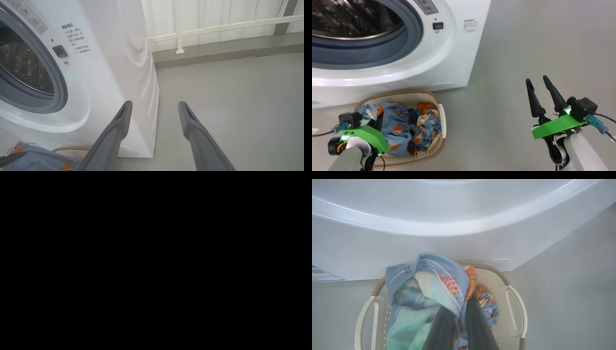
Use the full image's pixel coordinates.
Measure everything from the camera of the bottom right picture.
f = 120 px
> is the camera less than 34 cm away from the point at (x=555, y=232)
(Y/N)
Y
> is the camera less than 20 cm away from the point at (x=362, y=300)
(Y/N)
N
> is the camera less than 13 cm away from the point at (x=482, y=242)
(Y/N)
N
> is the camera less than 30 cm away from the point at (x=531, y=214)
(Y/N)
Y
